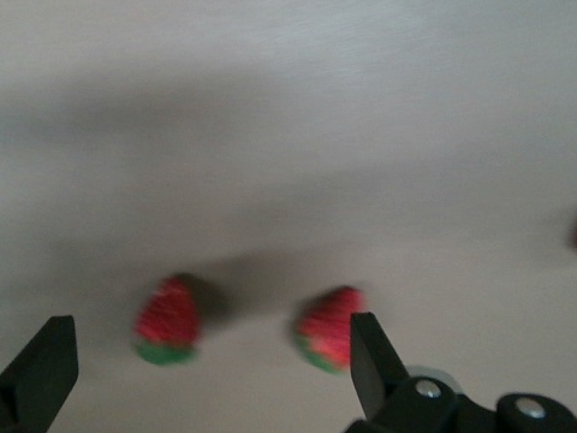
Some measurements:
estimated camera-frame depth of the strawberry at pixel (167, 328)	21 cm
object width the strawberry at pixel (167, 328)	3 cm
